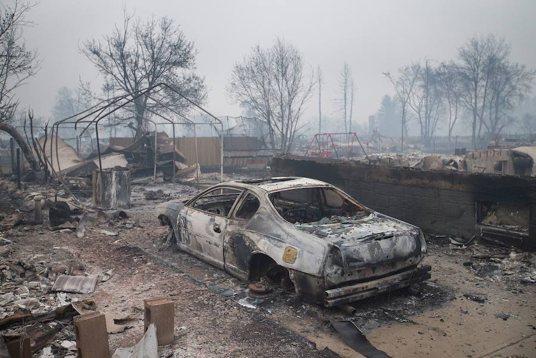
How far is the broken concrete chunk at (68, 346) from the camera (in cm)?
379.9
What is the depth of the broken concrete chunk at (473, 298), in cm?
517.2
